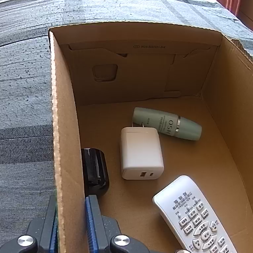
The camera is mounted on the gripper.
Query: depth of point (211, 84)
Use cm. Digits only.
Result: 27.9
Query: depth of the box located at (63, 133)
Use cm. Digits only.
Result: 11.2
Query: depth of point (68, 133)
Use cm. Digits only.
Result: 12.2
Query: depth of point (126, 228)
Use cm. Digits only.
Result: 17.7
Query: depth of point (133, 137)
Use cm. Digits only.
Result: 21.1
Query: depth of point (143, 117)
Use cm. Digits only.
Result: 24.3
